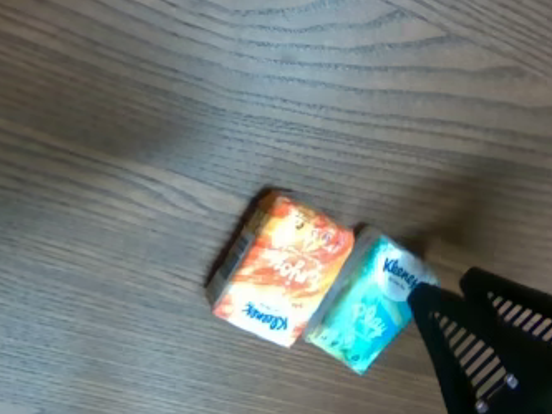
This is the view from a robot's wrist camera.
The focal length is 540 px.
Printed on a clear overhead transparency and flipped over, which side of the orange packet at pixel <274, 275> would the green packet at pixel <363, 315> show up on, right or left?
left

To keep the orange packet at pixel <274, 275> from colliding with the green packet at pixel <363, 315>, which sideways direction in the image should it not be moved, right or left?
right

